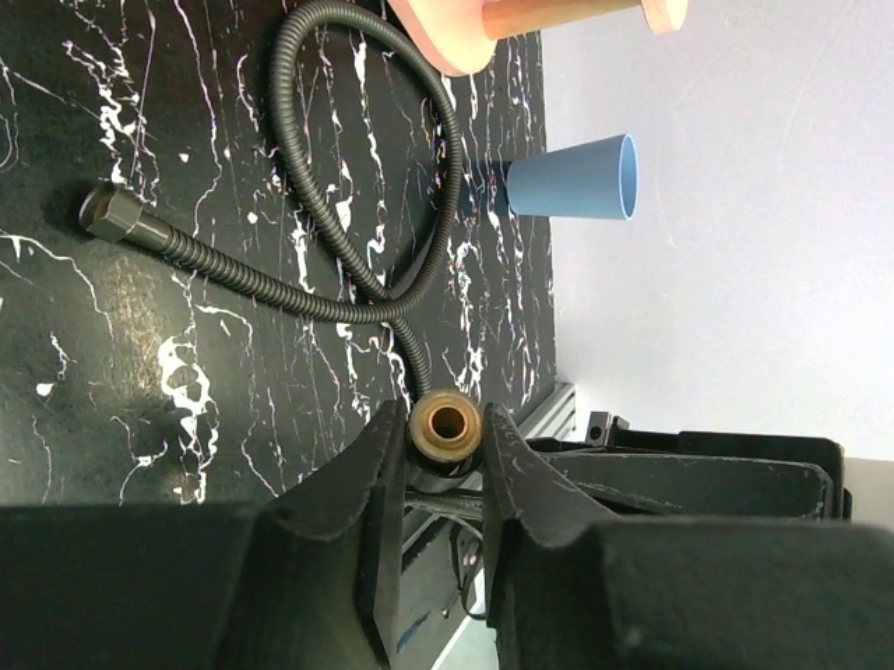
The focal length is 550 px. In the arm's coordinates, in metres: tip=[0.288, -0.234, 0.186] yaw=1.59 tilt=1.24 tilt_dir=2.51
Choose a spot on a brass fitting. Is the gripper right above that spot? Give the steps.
Brass fitting: at (447, 426)
Spot straight below the gripper: (88, 376)
Error right in the image ≈ -0.009 m (measured parallel to the ground, though from here the point appears right of the landing spot)
Error up in the image ≈ -0.003 m
Image right, in the arm's axes = (cos(yaw), sin(yaw)) = (cos(1.59), sin(1.59)) = (-0.019, 1.000)
Image up, in the arm's axes = (-sin(yaw), cos(yaw)) = (-1.000, -0.019)
Move = error right * image right + error up * image up = -0.009 * (-0.019, 1.000) + (-0.003) * (-1.000, -0.019) = (0.003, -0.009) m
Goal = tip + move = (0.288, -0.234) + (0.003, -0.009) = (0.291, -0.243) m
Length of the move = sqrt(0.003^2 + (-0.009)^2) = 0.009 m
Lined up (within 0.02 m)? 0.009 < 0.02, so yes
